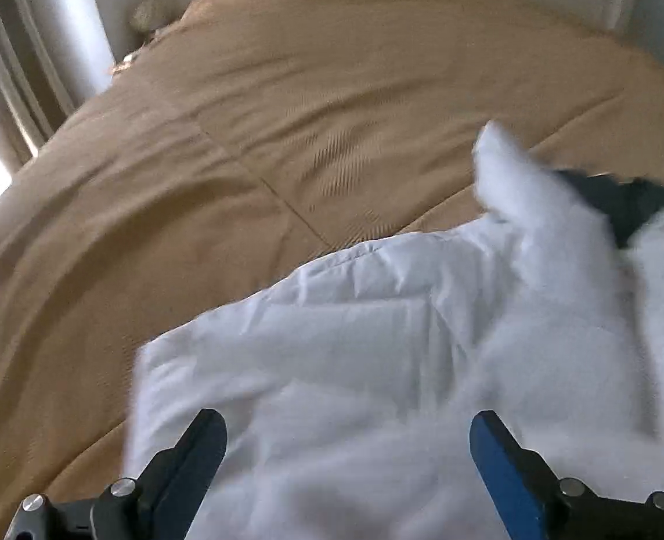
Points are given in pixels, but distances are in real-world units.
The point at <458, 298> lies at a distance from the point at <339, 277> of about 6 cm.
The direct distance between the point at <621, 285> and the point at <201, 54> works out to 61 cm.
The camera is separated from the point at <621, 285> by 14 cm.
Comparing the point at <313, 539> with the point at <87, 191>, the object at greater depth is the point at <87, 191>.
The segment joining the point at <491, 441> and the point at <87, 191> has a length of 35 cm.
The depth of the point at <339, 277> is 17 cm.
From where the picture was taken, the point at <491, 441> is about 8 cm away.
